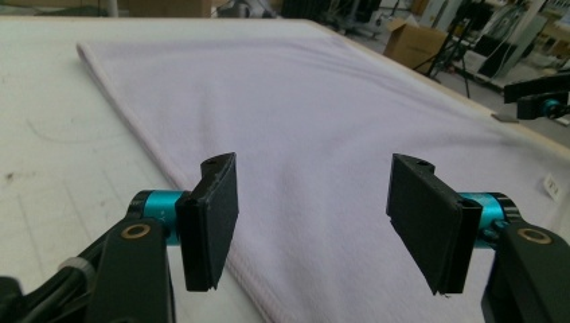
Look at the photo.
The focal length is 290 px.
- Given the spot at pixel (x=10, y=124) and the spot at pixel (x=500, y=63), return the one farther from the camera.
- The spot at pixel (x=500, y=63)
- How far does the spot at pixel (x=500, y=63) sit from the spot at pixel (x=10, y=124)? Measure in meters. Roughly is fine.
- 3.58m
- distance from camera to the spot at pixel (x=98, y=125)? Measure in meters. Roughly is fine.
- 0.21m
- Tell me the distance from the camera to the spot at pixel (x=38, y=205). Measure in meters. Roughly is fine.
- 0.15m
- How far away from the viewer does the spot at pixel (x=248, y=43) sit? Measure in meters. Roughly is fine.
- 0.41m
